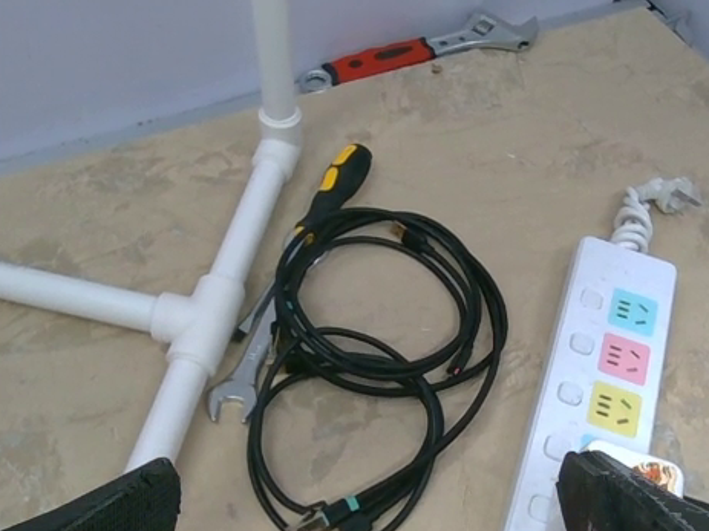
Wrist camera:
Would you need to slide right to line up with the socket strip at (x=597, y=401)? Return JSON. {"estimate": true}
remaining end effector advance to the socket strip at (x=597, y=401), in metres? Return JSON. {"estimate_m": 0.187}
